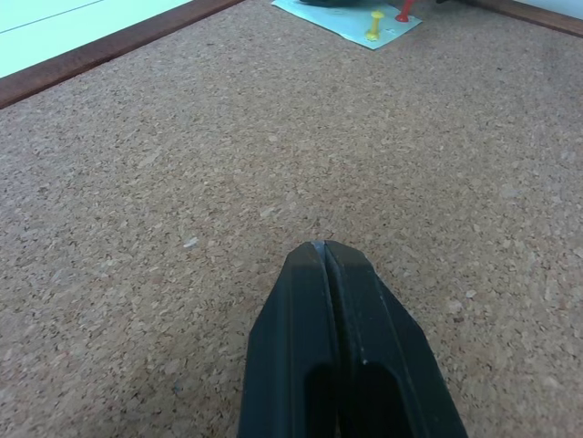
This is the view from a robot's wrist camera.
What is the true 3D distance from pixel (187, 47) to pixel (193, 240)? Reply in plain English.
The direct distance between pixel (187, 47) and pixel (193, 240) works out to 11.7 centimeters.

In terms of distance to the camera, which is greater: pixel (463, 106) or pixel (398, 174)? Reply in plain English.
Between pixel (463, 106) and pixel (398, 174), the object deeper in the scene is pixel (463, 106).

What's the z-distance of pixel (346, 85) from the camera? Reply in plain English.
The distance between the camera and pixel (346, 85) comes out to 16.1 centimeters.

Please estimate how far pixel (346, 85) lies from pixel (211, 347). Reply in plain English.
The straight-line distance between pixel (346, 85) and pixel (211, 347) is 12.5 centimeters.

